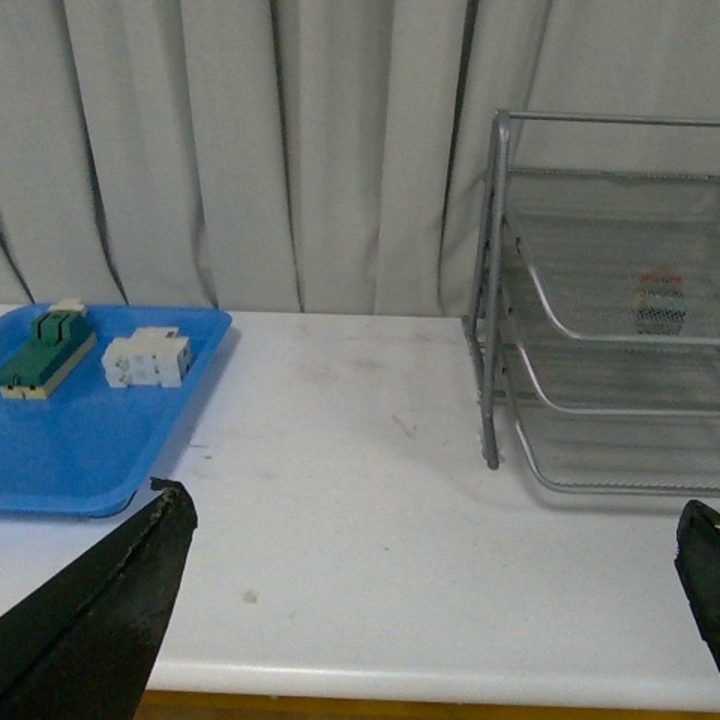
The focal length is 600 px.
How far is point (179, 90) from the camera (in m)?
0.593
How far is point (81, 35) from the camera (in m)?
0.567
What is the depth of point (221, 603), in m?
0.384
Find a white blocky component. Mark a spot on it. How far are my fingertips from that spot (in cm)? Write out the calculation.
Where the fingertips would meet: pixel (424, 495), depth ≈ 10.2 cm
White blocky component: pixel (153, 356), depth ≈ 58.3 cm
Ahead = object depth − fingertip depth = 58.3 − 10.2 = 48.1 cm
Right of the fingertips ≈ -22.2 cm
Down from the fingertips ≈ -3.4 cm
Distance = √(ahead² + right² + down²) = √(48.1² + (-22.2)² + (-3.4)²) = 53.1 cm
